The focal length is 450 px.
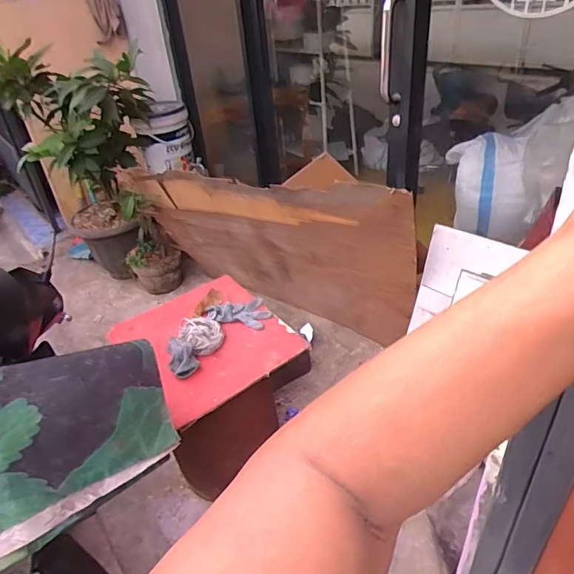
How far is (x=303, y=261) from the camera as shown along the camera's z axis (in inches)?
74.52

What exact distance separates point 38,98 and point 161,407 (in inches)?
68.77

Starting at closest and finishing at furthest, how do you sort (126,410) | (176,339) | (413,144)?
(126,410), (176,339), (413,144)

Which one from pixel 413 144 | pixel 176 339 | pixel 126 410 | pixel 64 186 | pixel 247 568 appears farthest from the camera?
pixel 64 186

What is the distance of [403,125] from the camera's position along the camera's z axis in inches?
55.07

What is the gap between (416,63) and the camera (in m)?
1.315

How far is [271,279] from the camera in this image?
2.056m

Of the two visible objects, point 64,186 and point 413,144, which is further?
point 64,186

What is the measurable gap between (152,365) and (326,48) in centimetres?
235.9

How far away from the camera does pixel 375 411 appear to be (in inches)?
9.71

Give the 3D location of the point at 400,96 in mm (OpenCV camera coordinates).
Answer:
(346, -581, 1363)

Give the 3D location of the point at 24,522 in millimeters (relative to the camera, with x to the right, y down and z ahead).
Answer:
(-384, 345, 656)

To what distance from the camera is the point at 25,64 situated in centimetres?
185.0

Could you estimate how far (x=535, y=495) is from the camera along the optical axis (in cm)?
46.4

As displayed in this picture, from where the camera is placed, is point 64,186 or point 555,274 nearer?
point 555,274

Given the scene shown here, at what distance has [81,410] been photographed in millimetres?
761

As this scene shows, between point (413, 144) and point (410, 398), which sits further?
point (413, 144)

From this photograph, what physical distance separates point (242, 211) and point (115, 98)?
744mm

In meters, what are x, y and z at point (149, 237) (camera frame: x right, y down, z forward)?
(-0.622, -0.226, 2.027)

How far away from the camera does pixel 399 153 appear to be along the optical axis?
1.424 m

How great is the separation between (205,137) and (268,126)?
481 millimetres

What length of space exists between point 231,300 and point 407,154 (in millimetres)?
735

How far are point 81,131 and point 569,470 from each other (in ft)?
6.998
